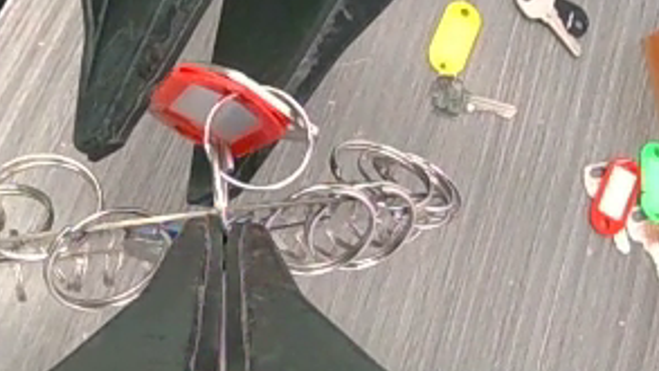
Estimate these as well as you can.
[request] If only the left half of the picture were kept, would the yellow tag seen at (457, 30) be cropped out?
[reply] Yes.
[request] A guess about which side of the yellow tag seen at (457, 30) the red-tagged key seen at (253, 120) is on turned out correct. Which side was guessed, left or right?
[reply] Left.
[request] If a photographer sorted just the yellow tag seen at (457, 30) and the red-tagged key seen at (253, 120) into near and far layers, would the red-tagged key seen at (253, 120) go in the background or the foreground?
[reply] The foreground.
